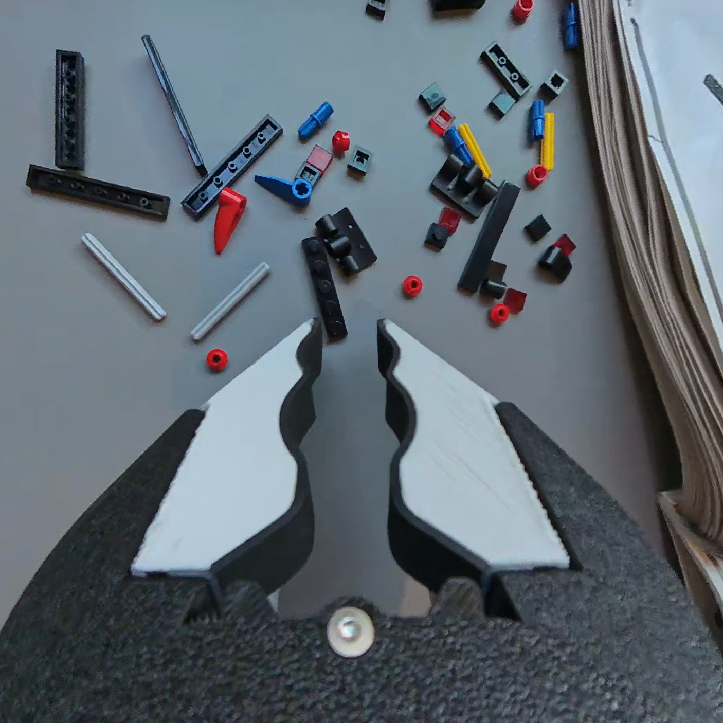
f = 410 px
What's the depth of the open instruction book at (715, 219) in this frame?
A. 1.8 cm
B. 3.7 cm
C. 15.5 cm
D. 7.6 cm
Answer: C
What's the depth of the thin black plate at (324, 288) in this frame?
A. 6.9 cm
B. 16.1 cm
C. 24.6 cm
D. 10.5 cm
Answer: B
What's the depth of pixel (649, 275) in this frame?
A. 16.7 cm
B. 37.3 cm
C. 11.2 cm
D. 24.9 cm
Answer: A
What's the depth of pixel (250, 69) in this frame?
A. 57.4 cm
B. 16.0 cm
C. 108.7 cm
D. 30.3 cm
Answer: B
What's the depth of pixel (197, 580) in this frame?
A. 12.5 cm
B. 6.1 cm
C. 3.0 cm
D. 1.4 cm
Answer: B
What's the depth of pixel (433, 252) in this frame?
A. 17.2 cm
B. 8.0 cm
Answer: A
